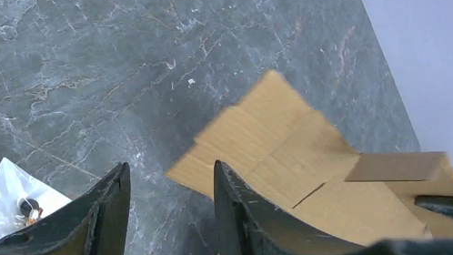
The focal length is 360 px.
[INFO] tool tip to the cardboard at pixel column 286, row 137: 0.088 m
